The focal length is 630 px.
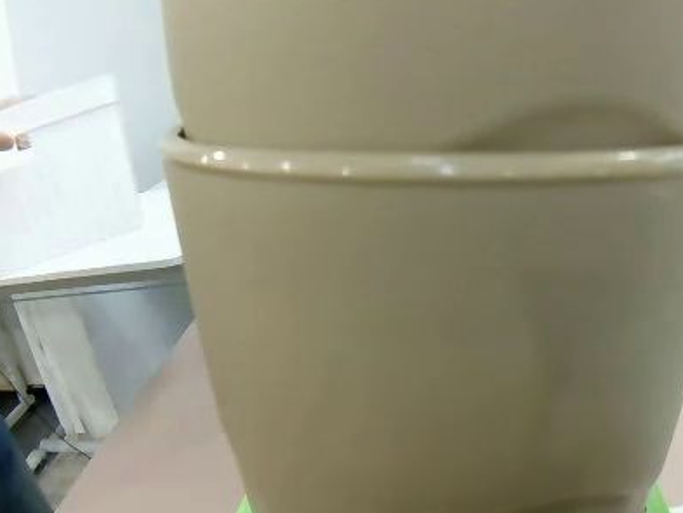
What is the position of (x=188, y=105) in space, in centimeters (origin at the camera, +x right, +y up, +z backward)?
(-1.7, 1.6, -6.6)

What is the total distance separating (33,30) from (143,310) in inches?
46.45

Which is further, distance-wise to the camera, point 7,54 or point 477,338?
point 7,54

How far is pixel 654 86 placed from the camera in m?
0.05

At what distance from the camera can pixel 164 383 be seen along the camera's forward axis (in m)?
0.66

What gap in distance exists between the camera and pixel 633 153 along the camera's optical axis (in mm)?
54

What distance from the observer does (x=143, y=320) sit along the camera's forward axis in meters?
2.47

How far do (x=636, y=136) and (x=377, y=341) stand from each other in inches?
1.27

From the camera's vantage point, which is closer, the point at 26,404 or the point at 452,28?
the point at 452,28

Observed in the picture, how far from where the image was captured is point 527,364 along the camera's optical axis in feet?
0.20

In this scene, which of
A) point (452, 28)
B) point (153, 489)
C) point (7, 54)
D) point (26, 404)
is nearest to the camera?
point (452, 28)

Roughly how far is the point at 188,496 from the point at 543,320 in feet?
1.57

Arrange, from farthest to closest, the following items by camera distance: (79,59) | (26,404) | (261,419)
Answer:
(26,404) → (79,59) → (261,419)

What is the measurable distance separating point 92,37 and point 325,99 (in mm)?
2475

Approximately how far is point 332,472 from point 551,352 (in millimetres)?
30

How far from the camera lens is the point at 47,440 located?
2213 millimetres

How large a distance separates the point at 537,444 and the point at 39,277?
4.062 feet

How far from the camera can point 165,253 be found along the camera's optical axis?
114.0cm

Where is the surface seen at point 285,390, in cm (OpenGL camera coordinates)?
(-0.6, -1.5, -7.0)

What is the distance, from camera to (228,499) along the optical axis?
0.47 metres

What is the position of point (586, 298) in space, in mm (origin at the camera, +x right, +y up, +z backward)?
(24, -4, -59)

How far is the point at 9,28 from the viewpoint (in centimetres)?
169.7

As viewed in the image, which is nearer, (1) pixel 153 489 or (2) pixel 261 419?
(2) pixel 261 419
